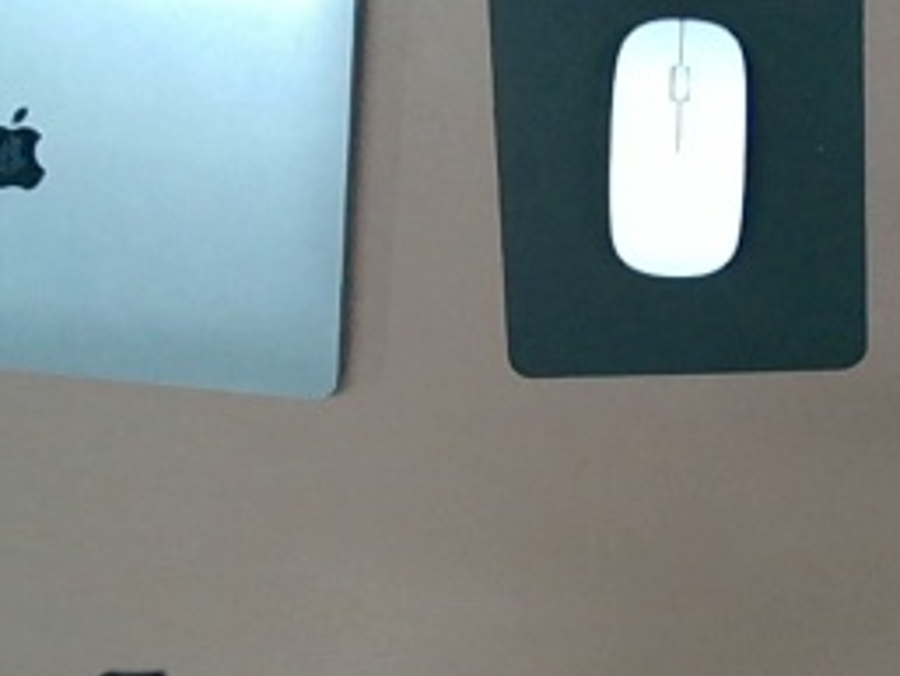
If someone assumed the silver laptop was exactly as large as the mouse, would they underestimate or overestimate the size of the silver laptop?
underestimate
If the mouse and the silver laptop were swept leftward together in the camera's view, which of the silver laptop or the mouse would be at the back, liable to be bumped from behind?
the mouse
Knock the mouse into the silver laptop: which way does the silver laptop go on camera, left or right?
left
With a close-up lens at one fixed working distance, which of the silver laptop or the mouse would take less scanning to image completely?
the mouse
